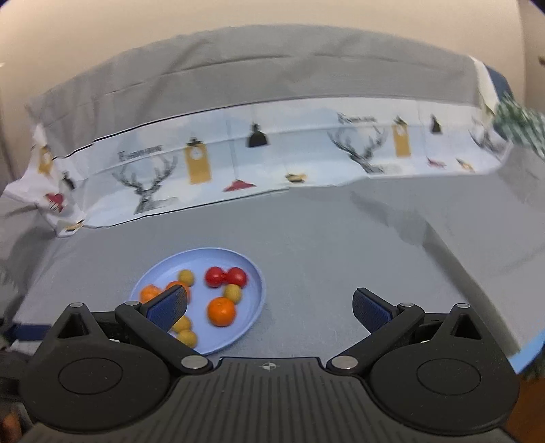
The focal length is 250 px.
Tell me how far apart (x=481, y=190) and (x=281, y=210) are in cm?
59.0

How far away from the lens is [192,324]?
31.3cm

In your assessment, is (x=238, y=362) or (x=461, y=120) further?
(x=461, y=120)

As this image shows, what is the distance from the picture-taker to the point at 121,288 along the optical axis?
379mm

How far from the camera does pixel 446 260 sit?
346 millimetres

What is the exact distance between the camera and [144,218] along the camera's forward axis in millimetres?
562

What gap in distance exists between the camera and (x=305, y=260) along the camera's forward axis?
16.10 inches

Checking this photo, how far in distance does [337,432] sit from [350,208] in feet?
1.669

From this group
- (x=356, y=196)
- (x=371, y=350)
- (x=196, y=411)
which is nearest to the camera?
(x=196, y=411)

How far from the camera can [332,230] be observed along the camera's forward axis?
46.1 centimetres

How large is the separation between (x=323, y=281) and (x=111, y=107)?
68.6cm

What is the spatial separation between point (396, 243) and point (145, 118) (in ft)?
2.197

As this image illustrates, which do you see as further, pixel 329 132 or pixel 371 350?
pixel 329 132

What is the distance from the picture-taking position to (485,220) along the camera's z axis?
42.9 centimetres

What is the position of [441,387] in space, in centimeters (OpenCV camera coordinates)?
(4.0, 3.7, 4.0)

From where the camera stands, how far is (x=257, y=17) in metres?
0.596

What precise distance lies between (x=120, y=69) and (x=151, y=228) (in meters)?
0.470

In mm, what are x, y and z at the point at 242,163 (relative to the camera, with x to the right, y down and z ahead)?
(-74, -177, 678)

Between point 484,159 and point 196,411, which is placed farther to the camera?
point 484,159

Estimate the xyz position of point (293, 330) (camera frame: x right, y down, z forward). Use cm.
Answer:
(3.0, 12.9, 30.2)

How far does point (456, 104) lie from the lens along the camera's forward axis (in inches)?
26.97

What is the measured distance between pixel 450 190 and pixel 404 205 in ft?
0.671

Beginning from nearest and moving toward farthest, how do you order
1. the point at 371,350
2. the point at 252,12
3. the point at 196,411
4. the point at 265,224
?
1. the point at 196,411
2. the point at 371,350
3. the point at 265,224
4. the point at 252,12
